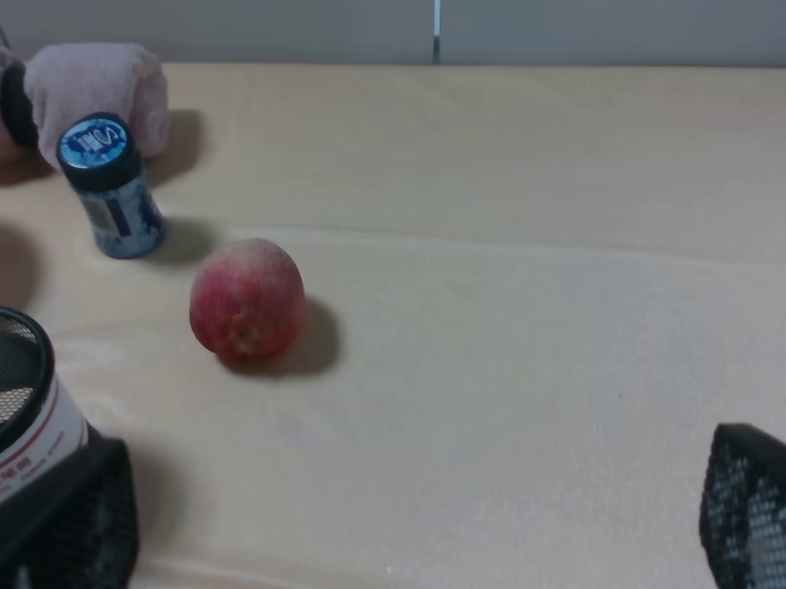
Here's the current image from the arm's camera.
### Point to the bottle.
[111, 184]

